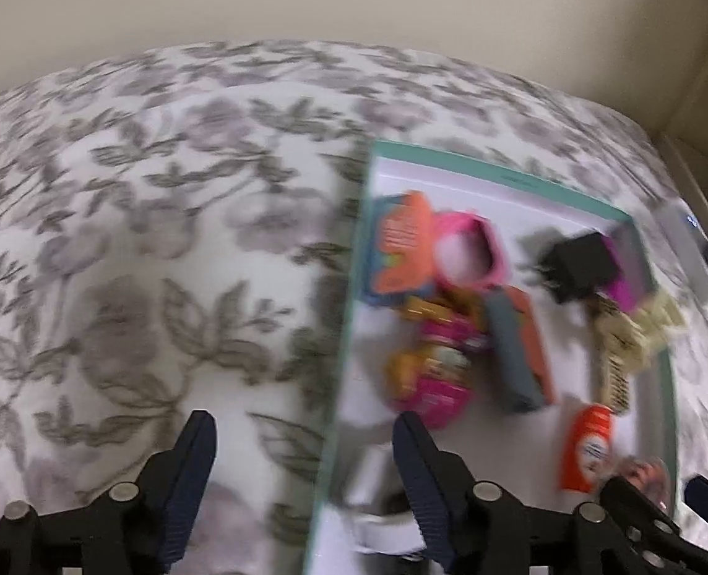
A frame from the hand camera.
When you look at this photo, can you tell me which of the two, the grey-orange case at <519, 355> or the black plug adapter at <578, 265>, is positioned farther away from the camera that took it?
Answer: the black plug adapter
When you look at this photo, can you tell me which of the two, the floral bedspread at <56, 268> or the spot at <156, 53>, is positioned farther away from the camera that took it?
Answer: the spot at <156, 53>
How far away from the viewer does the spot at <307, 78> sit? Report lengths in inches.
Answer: 13.2 inches
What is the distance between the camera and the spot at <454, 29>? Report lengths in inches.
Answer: 15.1 inches
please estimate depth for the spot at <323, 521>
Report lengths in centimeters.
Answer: 15.8 centimeters
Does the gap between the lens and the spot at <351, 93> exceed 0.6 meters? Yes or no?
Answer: no
